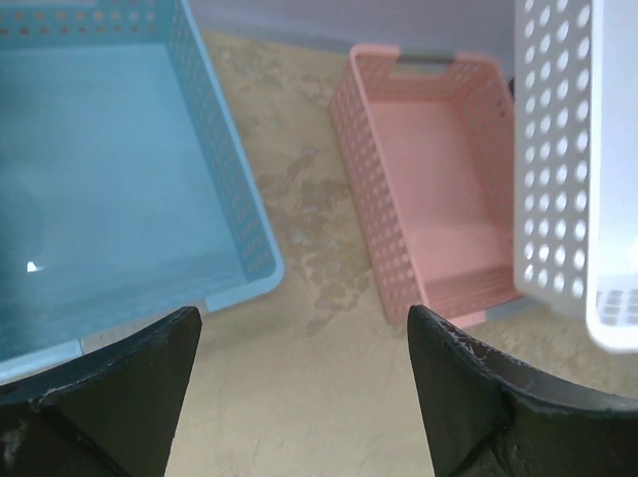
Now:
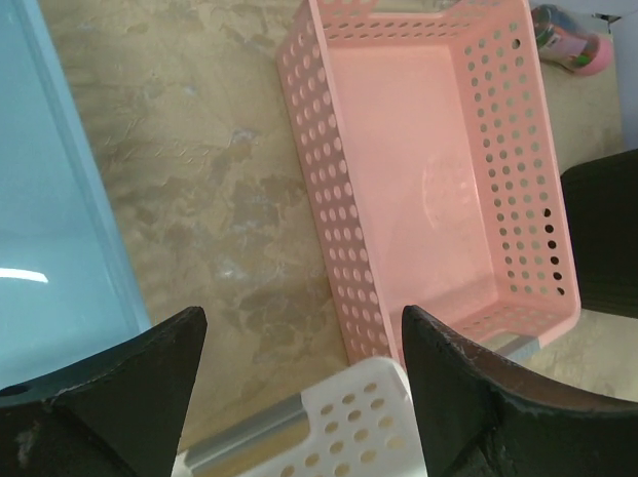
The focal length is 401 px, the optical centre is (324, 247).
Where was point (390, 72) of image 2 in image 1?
[408, 118]
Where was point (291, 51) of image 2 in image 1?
[338, 98]
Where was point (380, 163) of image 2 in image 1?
[404, 177]
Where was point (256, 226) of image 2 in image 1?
[317, 210]
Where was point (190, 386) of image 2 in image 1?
on the gripper
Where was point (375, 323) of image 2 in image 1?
[405, 260]
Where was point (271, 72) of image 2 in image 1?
[326, 115]
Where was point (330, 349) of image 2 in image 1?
[373, 306]
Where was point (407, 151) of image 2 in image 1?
[424, 170]
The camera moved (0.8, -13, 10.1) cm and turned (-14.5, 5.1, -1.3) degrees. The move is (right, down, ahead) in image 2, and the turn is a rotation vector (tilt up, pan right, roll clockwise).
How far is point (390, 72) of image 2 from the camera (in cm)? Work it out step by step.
Same point in image 1: (408, 118)
Lens distortion: small
Corrected for the turn = (408, 118) rotated by (14.5, -5.1, 1.3) degrees = (384, -2)
Disparity in y = -2 - 72 = -74 px
Pixels from centre = -2 - 247 = -249 px
Depth = (focal length × move down - pixels from centre × move ahead) / disparity = (401 × (-13) - (-249) × 10.1) / (-74) = (-5213 - (-2514.9)) / (-74) = -2698.1 / (-74) = 36.5 cm
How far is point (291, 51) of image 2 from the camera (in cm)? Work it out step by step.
Same point in image 1: (338, 98)
Lens distortion: small
Corrected for the turn = (338, 98) rotated by (14.5, -5.1, 1.3) degrees = (307, -33)
Disparity in y = -33 - 51 = -84 px
Pixels from centre = -33 - 247 = -280 px
Depth = (focal length × move down - pixels from centre × move ahead) / disparity = (401 × (-13) - (-280) × 10.1) / (-84) = (-5213 - (-2828)) / (-84) = -2385 / (-84) = 28.4 cm
